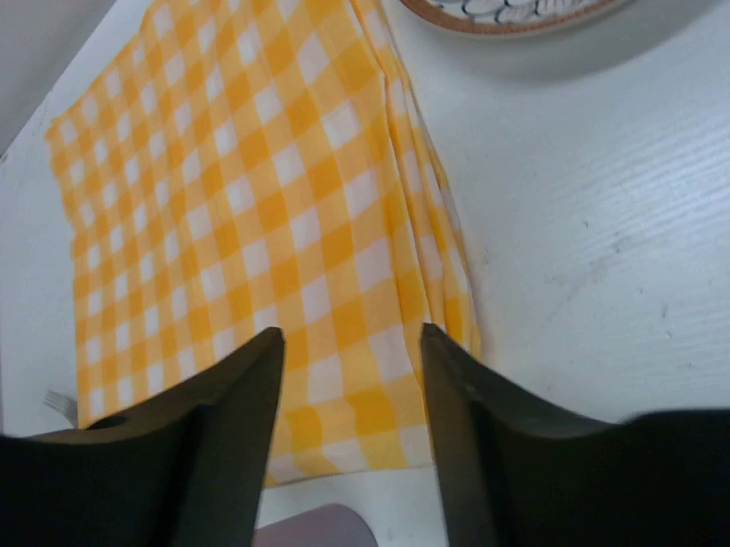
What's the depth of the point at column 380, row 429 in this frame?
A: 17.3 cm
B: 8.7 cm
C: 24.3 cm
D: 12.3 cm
C
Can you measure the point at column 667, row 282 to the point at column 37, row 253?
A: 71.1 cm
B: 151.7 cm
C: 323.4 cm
A
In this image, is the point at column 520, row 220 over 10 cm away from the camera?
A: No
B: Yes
B
